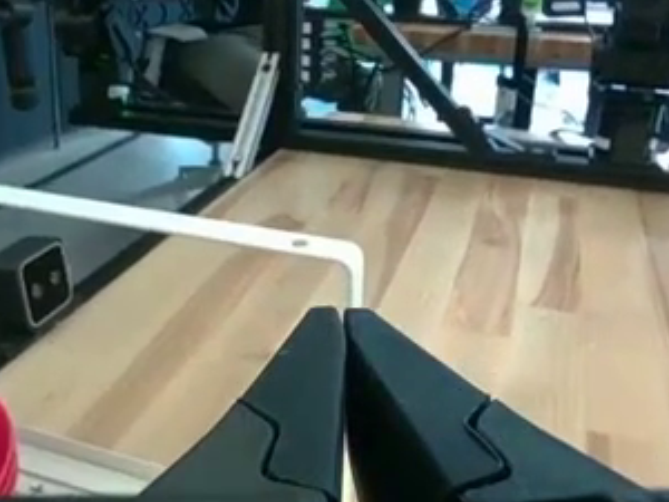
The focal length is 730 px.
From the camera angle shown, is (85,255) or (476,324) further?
(85,255)

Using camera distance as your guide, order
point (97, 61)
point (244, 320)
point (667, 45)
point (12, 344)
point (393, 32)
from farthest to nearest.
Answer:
1. point (97, 61)
2. point (393, 32)
3. point (667, 45)
4. point (244, 320)
5. point (12, 344)

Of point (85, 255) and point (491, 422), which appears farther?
point (85, 255)

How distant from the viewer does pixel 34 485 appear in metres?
0.323

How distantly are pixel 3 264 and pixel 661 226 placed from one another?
21.01 inches

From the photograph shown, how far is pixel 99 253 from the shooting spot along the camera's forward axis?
0.552m

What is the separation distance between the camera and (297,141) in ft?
2.679

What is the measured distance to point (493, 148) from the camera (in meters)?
0.764

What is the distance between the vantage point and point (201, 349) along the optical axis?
43.9 cm

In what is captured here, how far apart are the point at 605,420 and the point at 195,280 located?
28.1cm

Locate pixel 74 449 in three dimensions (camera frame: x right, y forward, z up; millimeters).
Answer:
(-125, 345, -95)

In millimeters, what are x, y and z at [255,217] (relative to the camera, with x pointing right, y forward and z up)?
(-70, 635, 30)

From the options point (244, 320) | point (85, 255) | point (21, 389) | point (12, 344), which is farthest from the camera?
point (85, 255)

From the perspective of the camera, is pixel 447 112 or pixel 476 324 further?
pixel 447 112

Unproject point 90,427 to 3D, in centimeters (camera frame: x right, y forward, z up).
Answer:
(-12.5, 36.6, -9.0)

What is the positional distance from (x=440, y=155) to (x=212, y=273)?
1.123 ft

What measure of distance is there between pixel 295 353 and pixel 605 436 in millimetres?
338

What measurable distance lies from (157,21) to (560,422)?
0.707 m

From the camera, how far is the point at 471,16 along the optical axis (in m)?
1.904

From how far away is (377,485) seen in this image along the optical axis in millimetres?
88

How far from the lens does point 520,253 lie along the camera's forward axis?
0.588 meters

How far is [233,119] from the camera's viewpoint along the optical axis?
0.858 meters

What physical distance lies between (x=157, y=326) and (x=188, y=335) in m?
0.023
